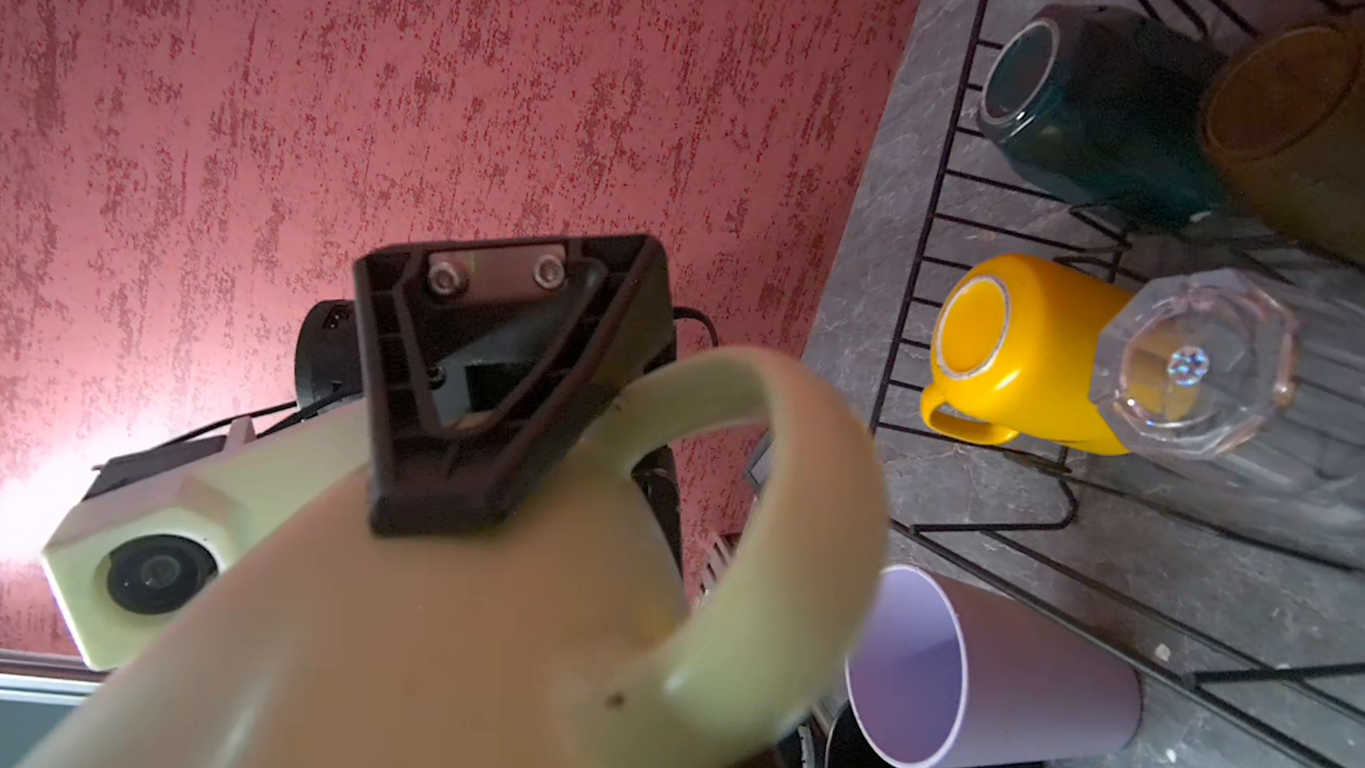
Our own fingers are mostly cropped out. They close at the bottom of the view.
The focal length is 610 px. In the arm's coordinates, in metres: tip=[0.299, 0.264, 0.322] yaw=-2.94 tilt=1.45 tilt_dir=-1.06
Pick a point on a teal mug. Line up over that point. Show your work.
Teal mug: at (1090, 100)
Spot straight below the gripper: right of the image
Error right in the image ~ 0.061 m, ignoring height (the point only appears left of the landing spot because of the viewpoint)
Error up in the image ~ 0.250 m
Image right, in the arm's axes = (cos(yaw), sin(yaw)) = (cos(-2.94), sin(-2.94)) = (-0.980, -0.200)
Image up, in the arm's axes = (-sin(yaw), cos(yaw)) = (0.200, -0.980)
Move = error right * image right + error up * image up = 0.061 * (-0.980, -0.200) + 0.250 * (0.200, -0.980) = (-0.010, -0.257) m
Target = tip + move = (0.299, 0.264) + (-0.010, -0.257) = (0.289, 0.007) m
Distance to move = sqrt((-0.010)**2 + (-0.257)**2) = 0.257 m
Lined up before moving (within 0.02 m)? 0.257 >= 0.02, so no
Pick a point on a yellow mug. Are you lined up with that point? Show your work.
Yellow mug: at (1013, 354)
Spot straight below the gripper: right of the image
Error right in the image ~ -0.025 m
Error up in the image ~ 0.180 m
Image right, in the arm's axes = (cos(yaw), sin(yaw)) = (cos(-2.94), sin(-2.94)) = (-0.980, -0.200)
Image up, in the arm's axes = (-sin(yaw), cos(yaw)) = (0.200, -0.980)
Move = error right * image right + error up * image up = -0.025 * (-0.980, -0.200) + 0.180 * (0.200, -0.980) = (0.060, -0.171) m
Target = tip + move = (0.299, 0.264) + (0.060, -0.171) = (0.359, 0.093) m
Distance to move = sqrt(0.060**2 + (-0.171)**2) = 0.181 m
Lined up (within 0.02 m)? 0.181 >= 0.02, so no
